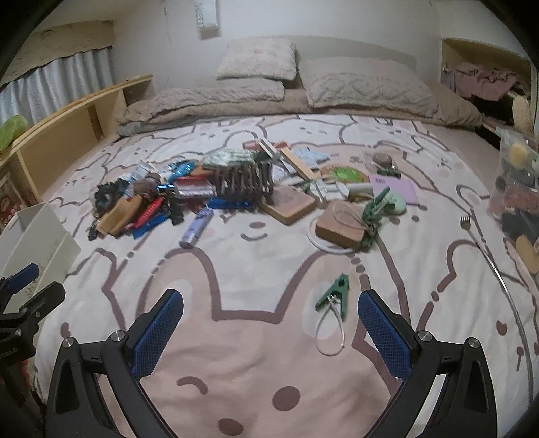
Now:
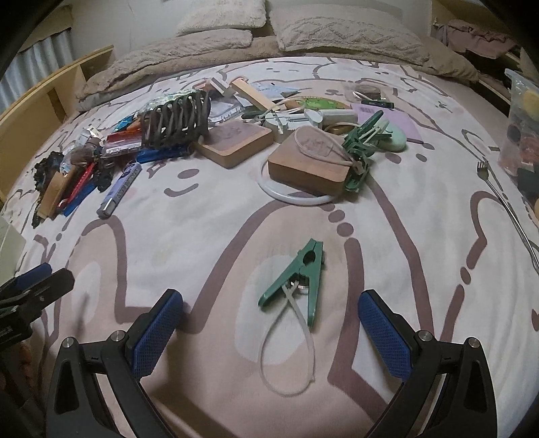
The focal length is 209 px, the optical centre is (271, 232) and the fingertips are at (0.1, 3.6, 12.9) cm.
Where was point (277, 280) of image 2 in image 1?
[325, 294]
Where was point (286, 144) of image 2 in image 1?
[326, 214]
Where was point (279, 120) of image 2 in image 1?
[319, 191]
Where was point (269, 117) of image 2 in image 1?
[312, 188]
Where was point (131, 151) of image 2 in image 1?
[201, 197]
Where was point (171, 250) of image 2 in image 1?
[254, 276]
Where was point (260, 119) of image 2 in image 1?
[305, 187]
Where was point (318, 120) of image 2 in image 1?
[345, 193]
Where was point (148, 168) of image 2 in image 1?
[220, 215]
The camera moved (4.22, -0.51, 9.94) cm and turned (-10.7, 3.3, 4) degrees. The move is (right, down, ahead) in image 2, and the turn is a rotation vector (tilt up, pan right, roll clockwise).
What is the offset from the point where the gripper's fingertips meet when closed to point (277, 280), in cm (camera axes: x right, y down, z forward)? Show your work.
In image 1: (325, 294)
Lens distortion: too large to triangulate
Depth by eye ≈ 11.3 cm
Right of the camera = (x − centre x) × depth ÷ focal length = (277 − 271) × 11.3 ÷ 209 = 0.3 cm
Down from the camera = (y − centre y) × depth ÷ focal length = (280 − 232) × 11.3 ÷ 209 = 2.6 cm
Offset = (right, down, depth) − fingertips = (0.3, 2.6, 11.3) − (0.1, 3.6, 12.9) = (0.2, -1.0, -1.6) cm
Between the fingers? maybe
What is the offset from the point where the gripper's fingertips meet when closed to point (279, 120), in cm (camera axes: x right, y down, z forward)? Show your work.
In image 1: (319, 191)
Lens distortion: too large to triangulate
Depth by eye ≈ 19.9 cm
Right of the camera ≈ 0.8 cm
Down from the camera ≈ -11.9 cm
Offset = (right, down, depth) − fingertips = (0.8, -11.9, 19.9) − (0.1, 3.6, 12.9) = (0.7, -15.5, 7.0) cm
Between the fingers? no
